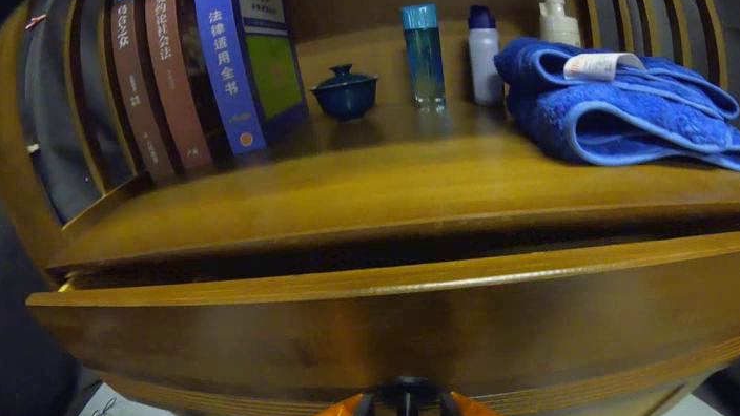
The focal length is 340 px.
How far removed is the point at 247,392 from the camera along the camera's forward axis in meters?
0.12

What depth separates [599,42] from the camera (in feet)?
1.07

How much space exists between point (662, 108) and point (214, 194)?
26.7cm

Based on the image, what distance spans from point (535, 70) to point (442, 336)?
0.16 meters

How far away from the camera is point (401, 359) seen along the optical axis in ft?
0.34

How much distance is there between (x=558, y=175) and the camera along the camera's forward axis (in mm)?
139

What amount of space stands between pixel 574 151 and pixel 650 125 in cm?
4.9

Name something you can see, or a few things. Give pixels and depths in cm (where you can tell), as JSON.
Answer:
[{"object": "wooden drawer", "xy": [424, 324]}, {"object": "folded blue towel", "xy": [623, 108], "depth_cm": 13.1}, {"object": "lid", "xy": [343, 77], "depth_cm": 34.4}, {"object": "pump bottle", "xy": [555, 19]}, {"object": "tabletop", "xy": [403, 187], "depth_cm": 15.4}]

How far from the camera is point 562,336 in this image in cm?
9.1

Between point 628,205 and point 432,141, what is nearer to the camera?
point 628,205

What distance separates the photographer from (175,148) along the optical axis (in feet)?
1.01

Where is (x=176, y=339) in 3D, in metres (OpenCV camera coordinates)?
(-0.081, 0.056, 0.114)

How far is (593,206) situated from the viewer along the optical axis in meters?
0.11

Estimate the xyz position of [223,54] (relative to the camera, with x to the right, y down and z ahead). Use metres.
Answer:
(-0.141, -0.173, 0.275)

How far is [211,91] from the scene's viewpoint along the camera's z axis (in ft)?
1.03

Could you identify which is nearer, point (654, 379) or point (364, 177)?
point (654, 379)

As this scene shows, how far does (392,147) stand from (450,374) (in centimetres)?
16.3

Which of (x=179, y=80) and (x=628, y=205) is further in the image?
(x=179, y=80)
